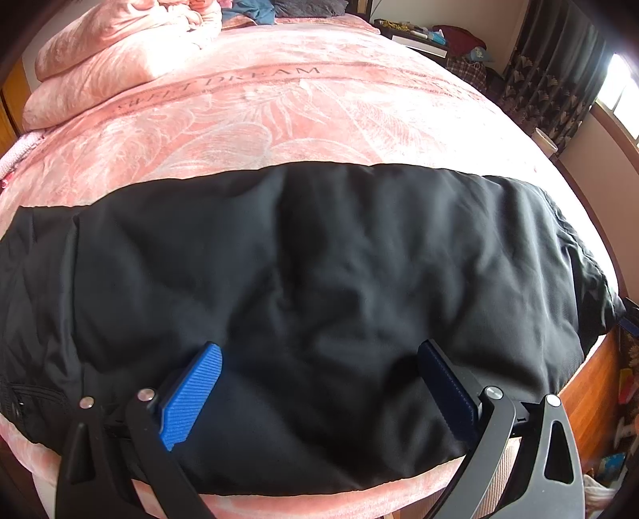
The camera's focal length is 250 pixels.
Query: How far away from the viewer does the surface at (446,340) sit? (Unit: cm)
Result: approx. 11.4 cm
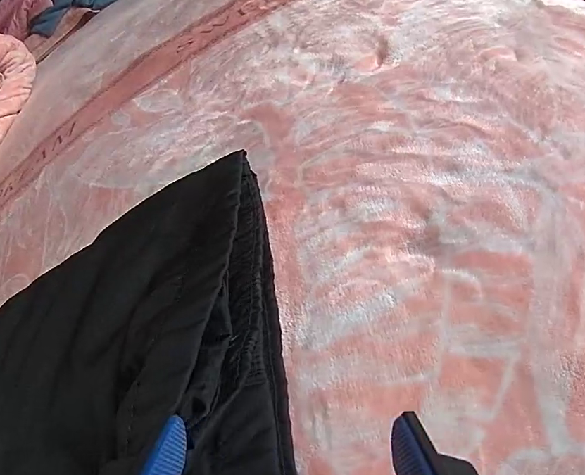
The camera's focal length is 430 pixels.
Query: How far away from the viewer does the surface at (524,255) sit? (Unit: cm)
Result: approx. 16.4 cm
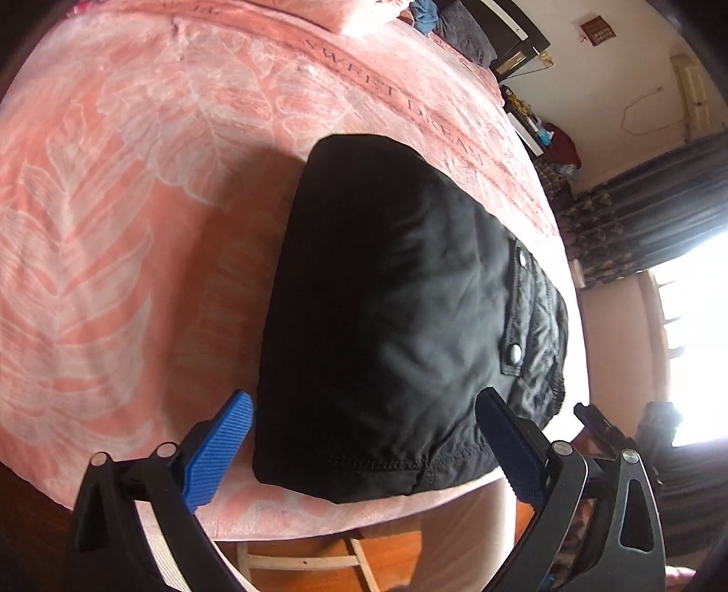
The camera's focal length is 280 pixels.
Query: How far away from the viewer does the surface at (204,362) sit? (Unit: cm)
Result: approx. 15.0 cm
